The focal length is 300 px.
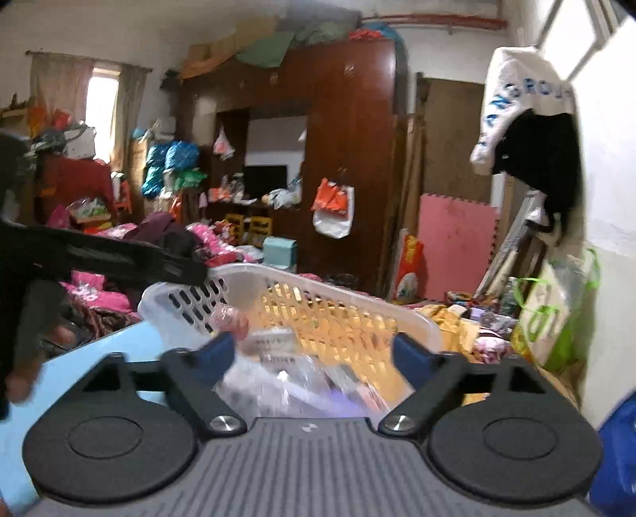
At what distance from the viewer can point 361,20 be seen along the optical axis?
2.26m

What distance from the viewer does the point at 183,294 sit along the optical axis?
326 mm

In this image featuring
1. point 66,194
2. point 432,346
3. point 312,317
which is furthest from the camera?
point 66,194

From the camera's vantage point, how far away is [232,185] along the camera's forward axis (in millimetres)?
3263

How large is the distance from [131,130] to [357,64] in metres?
2.92

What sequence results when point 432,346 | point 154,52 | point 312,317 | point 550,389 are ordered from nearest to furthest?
point 550,389
point 432,346
point 312,317
point 154,52

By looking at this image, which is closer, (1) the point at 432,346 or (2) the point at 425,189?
(1) the point at 432,346

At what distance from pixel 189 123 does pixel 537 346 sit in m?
3.90

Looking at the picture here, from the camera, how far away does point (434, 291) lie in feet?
8.77

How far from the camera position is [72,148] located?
208.1 centimetres

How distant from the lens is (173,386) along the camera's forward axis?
0.07 meters

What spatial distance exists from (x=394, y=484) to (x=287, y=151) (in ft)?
11.21

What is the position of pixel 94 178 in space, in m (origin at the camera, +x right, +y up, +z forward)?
(-2.332, 0.922, 2.407)

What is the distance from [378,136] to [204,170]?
2.02 meters

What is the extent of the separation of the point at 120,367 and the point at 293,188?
9.803ft

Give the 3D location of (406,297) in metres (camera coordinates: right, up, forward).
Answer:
(0.828, -0.283, 2.571)

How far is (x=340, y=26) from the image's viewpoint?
211.4cm

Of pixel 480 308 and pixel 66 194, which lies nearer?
pixel 480 308

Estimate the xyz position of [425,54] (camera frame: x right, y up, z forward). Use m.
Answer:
(1.142, 2.172, 2.316)

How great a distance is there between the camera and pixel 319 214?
254.5 centimetres

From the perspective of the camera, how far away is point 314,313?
1.224 feet

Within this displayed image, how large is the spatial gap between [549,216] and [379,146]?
160.1 cm

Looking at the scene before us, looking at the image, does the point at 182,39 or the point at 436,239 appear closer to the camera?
the point at 436,239
